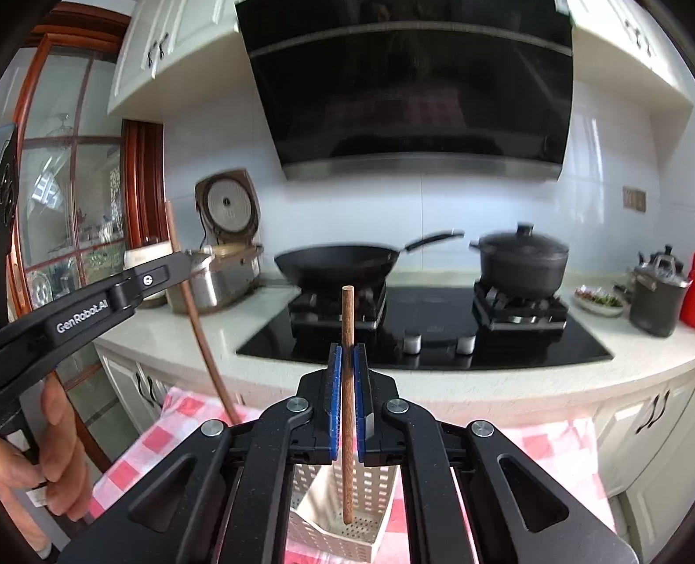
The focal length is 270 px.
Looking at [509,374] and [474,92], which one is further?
[474,92]

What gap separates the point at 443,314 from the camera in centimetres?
63.6

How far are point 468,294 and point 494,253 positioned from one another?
10.22 inches

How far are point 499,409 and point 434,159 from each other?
752 mm

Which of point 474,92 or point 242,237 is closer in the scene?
point 474,92

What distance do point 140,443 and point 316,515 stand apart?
0.412 meters

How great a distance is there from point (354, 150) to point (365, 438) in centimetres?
78.8

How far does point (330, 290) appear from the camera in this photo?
609 millimetres

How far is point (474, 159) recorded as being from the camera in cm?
72.1

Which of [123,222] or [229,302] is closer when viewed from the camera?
[229,302]

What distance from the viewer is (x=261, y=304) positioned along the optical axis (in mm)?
798

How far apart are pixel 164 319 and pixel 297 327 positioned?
1.561ft

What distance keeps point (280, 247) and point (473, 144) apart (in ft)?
2.510

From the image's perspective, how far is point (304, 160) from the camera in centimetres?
77.8

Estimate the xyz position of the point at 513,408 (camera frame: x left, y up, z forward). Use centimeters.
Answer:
(-26.0, -19.7, 33.3)

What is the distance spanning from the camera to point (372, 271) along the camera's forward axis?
0.573 m

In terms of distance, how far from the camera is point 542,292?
48.5 centimetres

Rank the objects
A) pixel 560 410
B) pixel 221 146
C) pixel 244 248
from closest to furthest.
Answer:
pixel 560 410, pixel 244 248, pixel 221 146

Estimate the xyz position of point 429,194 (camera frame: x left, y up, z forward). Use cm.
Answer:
(-27.1, 29.0, 83.7)

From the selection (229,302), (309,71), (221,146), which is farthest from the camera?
(221,146)

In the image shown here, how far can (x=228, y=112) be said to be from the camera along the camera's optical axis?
2.920 feet

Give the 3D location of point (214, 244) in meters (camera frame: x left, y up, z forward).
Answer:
(0.568, 0.160, 1.054)

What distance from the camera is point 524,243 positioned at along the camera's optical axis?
1.628 feet
